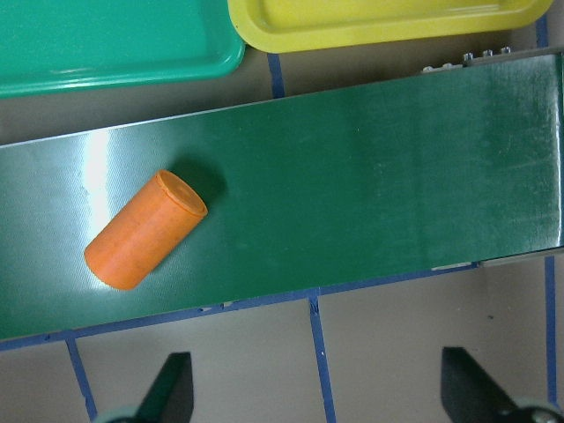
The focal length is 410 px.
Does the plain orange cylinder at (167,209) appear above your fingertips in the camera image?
Yes.

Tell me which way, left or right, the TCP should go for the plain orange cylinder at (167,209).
Left, I think.

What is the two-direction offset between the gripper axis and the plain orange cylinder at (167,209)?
Move the gripper 9.1 cm to the left and 4.6 cm up.

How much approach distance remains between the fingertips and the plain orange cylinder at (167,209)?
Around 12.4 cm to go.

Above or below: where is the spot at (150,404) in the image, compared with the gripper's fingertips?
In the image, the spot at (150,404) is below the gripper's fingertips.

